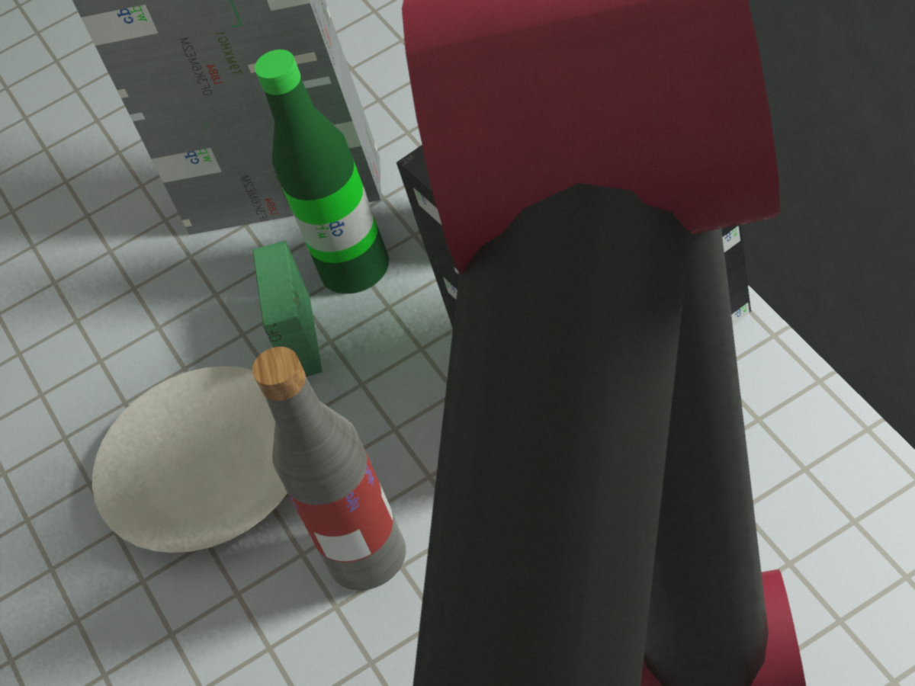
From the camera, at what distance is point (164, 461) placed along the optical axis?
1348 millimetres

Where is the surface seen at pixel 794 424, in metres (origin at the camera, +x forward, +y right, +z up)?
(1.252, 0.245, -0.059)

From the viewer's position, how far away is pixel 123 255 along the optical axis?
4.938 ft

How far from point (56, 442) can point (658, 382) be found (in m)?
0.954

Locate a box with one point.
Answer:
(286,305)

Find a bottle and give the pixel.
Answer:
(329,478)

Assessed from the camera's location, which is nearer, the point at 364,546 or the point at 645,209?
the point at 645,209

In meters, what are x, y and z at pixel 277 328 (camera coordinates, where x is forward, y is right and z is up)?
(1.326, -0.139, 0.011)

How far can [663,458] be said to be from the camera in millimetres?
527

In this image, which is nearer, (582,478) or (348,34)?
(582,478)

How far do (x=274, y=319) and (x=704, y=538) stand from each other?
0.627m

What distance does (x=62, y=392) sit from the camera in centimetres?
142.1

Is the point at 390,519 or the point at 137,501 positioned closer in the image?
the point at 390,519

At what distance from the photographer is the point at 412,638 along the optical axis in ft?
3.965

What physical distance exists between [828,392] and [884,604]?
18.0cm

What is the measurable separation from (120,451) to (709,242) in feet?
2.804

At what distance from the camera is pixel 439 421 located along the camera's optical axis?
1321 mm

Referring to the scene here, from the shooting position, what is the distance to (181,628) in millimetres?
1254

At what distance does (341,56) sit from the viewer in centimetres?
140.8
